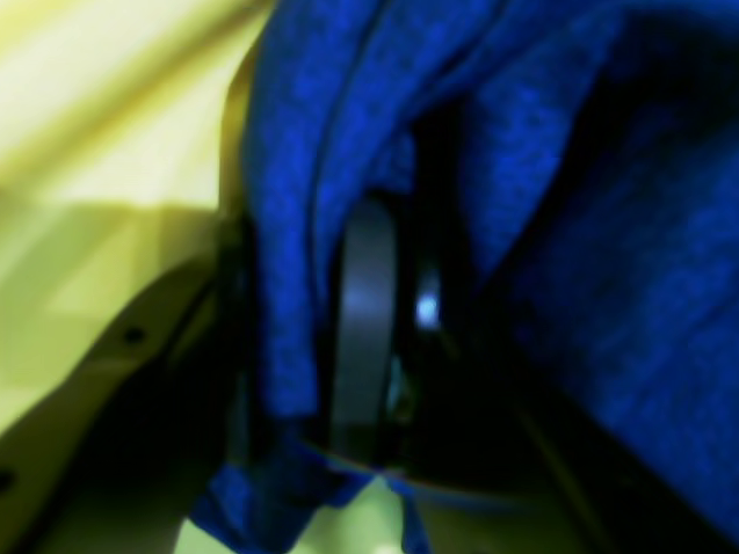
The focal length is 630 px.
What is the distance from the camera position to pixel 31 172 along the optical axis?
0.105 meters

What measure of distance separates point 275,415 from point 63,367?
0.046 meters

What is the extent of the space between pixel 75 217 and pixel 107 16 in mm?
35

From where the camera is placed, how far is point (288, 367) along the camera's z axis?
0.098 meters

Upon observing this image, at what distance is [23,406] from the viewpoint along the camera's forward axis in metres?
0.114

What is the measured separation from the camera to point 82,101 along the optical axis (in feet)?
0.345

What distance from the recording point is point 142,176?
0.368ft

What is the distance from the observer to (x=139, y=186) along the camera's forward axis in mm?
113

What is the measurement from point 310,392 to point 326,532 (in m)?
0.065

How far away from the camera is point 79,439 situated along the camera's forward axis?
6.6cm

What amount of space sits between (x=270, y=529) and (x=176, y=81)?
82mm

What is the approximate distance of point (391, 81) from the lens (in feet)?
0.324

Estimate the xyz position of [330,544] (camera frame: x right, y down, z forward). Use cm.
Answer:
(-1.0, 6.4, 15.0)

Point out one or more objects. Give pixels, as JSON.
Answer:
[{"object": "T-shirt", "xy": [734, 268]}]

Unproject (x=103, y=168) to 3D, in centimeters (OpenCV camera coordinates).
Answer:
(-4.7, -1.9, 10.9)
